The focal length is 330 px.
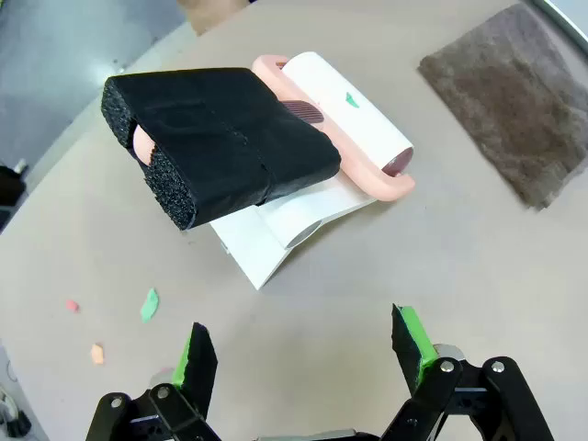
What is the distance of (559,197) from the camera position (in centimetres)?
22.7

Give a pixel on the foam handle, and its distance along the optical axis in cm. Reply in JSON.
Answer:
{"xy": [216, 141], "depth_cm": 11.8}

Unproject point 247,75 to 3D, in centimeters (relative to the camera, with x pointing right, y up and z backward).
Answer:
(-2.8, 8.5, -15.9)

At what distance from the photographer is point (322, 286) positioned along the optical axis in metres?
0.244

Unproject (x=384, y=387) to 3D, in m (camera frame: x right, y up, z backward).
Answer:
(0.064, -0.113, -0.229)

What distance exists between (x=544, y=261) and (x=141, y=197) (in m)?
0.351

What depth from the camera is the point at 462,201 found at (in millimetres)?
238

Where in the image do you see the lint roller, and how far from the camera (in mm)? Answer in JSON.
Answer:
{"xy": [340, 110], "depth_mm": 188}

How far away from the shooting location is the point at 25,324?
27.6 cm

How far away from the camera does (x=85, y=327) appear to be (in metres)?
0.265

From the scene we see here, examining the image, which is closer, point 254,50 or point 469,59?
point 469,59

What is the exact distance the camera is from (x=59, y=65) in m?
1.001

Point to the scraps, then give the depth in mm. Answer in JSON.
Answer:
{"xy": [149, 304], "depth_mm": 259}

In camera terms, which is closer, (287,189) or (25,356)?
(287,189)

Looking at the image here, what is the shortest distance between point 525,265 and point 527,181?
68 millimetres

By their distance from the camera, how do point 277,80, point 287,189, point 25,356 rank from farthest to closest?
point 25,356 → point 277,80 → point 287,189

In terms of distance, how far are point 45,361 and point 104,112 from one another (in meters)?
0.308

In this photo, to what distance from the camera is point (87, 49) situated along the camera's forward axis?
3.432ft

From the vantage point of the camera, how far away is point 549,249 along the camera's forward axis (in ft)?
0.734

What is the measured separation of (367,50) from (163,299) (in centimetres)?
28.1
